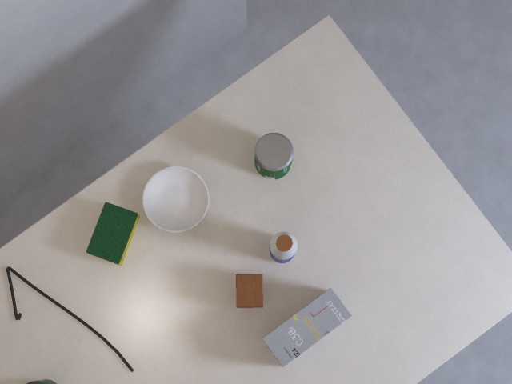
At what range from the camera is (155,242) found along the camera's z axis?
2.014 m

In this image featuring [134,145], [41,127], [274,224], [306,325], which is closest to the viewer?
[306,325]

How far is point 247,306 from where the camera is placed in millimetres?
1936

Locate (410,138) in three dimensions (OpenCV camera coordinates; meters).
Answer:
(0.309, -0.108, 2.045)

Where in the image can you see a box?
(306, 327)

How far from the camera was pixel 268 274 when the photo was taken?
2.005 meters

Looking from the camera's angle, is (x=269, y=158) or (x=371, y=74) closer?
(x=269, y=158)

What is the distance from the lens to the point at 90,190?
2030mm

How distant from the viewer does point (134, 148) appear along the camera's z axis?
296.0 centimetres

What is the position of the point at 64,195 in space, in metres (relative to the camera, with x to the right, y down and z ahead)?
(-0.549, 0.010, 2.940)

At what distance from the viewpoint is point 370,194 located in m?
2.028

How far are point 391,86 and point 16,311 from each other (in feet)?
4.667

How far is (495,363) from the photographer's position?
2870mm

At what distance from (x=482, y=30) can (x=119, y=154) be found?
111.9 cm

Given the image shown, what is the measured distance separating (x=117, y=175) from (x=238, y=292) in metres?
0.345

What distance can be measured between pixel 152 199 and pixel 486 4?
1454 mm

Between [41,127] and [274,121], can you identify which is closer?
[274,121]

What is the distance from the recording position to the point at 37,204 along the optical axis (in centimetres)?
293.6
